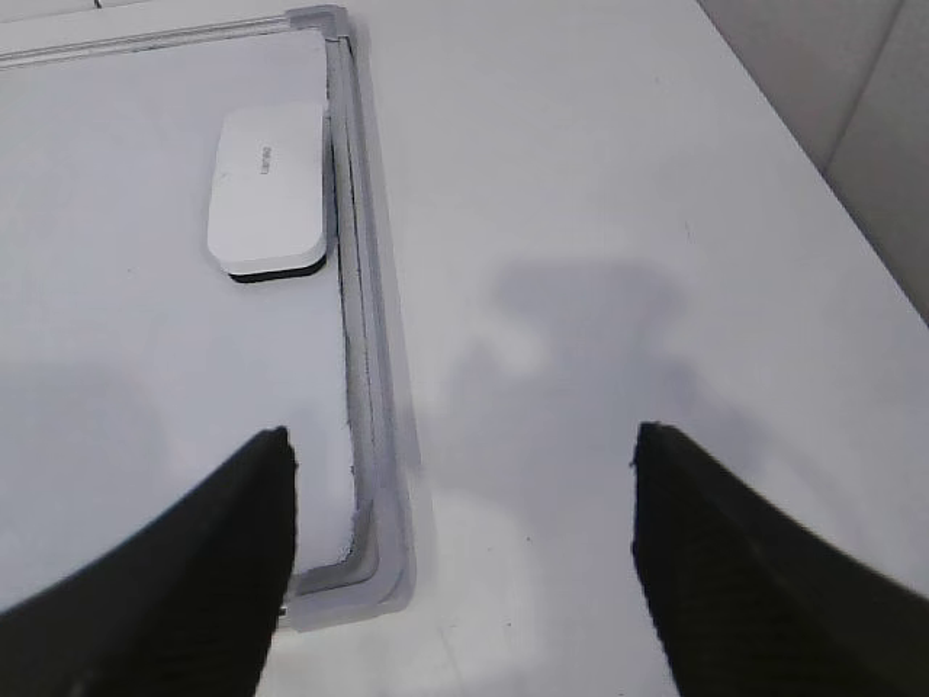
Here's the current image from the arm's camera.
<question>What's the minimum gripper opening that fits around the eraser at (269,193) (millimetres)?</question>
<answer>60</answer>
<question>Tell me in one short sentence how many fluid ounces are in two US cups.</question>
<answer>Two US cups hold 16 US fluid ounces.</answer>
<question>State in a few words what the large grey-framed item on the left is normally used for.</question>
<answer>Writing with dry-erase markers</answer>
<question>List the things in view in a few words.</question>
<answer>Whiteboard, eraser, white table, black gripper fingers</answer>
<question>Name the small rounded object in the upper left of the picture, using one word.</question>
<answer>Eraser</answer>
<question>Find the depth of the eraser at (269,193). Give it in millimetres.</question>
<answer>394</answer>
